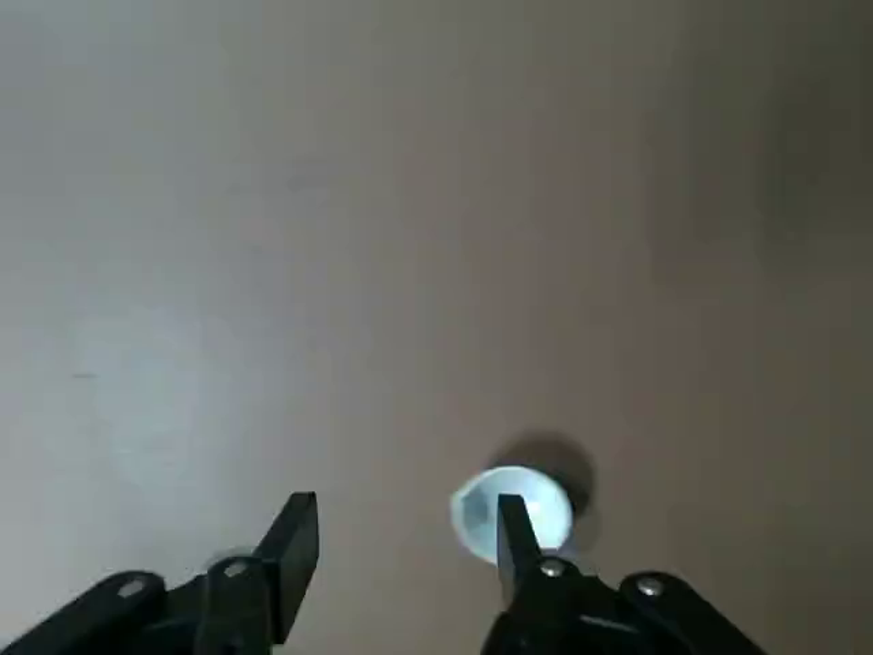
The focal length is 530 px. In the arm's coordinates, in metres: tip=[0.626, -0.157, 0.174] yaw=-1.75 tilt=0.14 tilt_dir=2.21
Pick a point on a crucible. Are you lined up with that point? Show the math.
Crucible: at (549, 511)
Where the gripper would land: (452, 360)
Offset right in the image ~ 0.060 m
Offset up in the image ~ -0.089 m
Image right, in the arm's axes = (cos(yaw), sin(yaw)) = (cos(-1.75), sin(-1.75)) = (-0.178, -0.984)
Image up, in the arm's axes = (-sin(yaw), cos(yaw)) = (0.984, -0.178)
Move = offset right * image right + offset up * image up = 0.060 * (-0.178, -0.984) + (-0.089) * (0.984, -0.178) = (-0.098, -0.043) m
New position = tip + move = (0.626, -0.157) + (-0.098, -0.043) = (0.528, -0.200) m
Distance to move = sqrt((-0.098)**2 + (-0.043)**2) = 0.107 m
Lined up (within 0.02 m)? 0.107 >= 0.02, so no
